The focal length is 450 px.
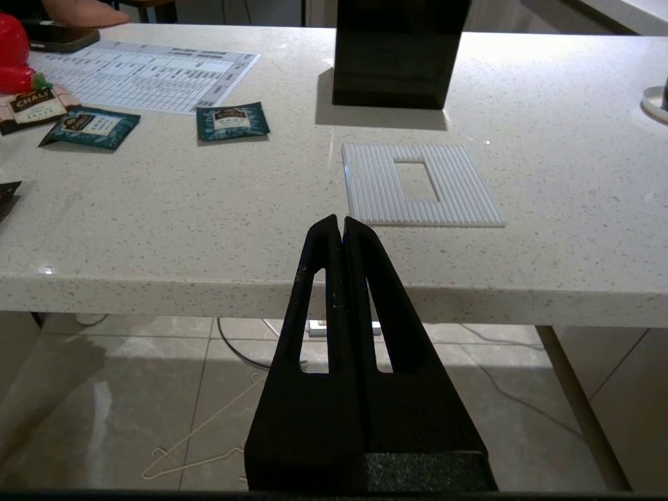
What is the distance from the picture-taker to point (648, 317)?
0.357 metres

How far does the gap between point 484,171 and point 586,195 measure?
91 millimetres

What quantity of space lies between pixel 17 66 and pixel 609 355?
1363 mm

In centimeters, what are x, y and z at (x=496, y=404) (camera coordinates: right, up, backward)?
(45.1, -43.0, -128.6)

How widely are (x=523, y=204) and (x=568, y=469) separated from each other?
1055 millimetres

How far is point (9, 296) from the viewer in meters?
0.318

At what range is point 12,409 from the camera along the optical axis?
119.0cm

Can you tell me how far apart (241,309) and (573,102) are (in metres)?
0.498

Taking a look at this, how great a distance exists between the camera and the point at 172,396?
1.246 meters

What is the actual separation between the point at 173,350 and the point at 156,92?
3.240 feet

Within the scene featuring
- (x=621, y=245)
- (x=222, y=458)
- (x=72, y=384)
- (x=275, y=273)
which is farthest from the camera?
(x=72, y=384)

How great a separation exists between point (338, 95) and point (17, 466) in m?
1.232

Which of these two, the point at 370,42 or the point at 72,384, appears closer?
the point at 370,42

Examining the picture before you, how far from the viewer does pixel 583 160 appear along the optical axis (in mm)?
474

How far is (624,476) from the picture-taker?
1.162 m

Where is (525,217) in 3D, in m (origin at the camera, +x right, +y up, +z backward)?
(0.163, 0.029, -0.398)

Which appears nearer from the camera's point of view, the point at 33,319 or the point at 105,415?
the point at 105,415

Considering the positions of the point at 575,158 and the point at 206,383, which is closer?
the point at 575,158

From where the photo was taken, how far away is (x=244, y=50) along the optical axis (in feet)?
2.225

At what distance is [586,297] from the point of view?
340mm

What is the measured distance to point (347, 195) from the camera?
40.3 centimetres

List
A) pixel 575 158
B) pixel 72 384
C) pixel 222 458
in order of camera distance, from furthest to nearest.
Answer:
pixel 72 384 → pixel 222 458 → pixel 575 158

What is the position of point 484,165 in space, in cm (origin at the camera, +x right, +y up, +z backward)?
(14.8, 8.4, -45.7)
